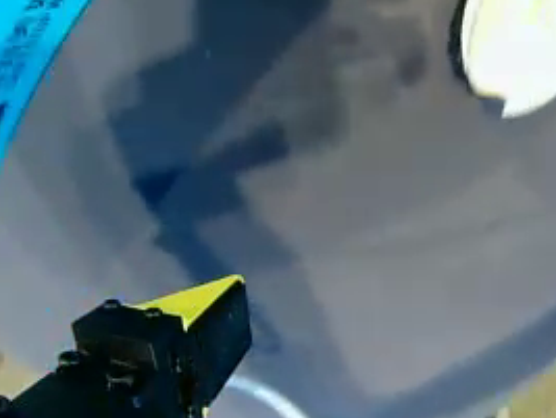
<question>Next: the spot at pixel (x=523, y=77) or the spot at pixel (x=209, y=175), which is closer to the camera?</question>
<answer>I'd say the spot at pixel (x=523, y=77).</answer>
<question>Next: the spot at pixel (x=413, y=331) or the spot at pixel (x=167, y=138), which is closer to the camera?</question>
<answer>I'd say the spot at pixel (x=167, y=138).</answer>
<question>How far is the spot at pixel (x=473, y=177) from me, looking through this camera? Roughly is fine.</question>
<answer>That's 14 inches.</answer>
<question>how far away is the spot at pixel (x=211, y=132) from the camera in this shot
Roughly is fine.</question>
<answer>Maybe 13 inches.</answer>
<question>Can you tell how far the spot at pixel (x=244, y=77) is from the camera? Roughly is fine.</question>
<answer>Looks like 12 inches.</answer>
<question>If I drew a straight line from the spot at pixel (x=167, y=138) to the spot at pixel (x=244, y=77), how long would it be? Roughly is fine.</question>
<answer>~3 inches</answer>
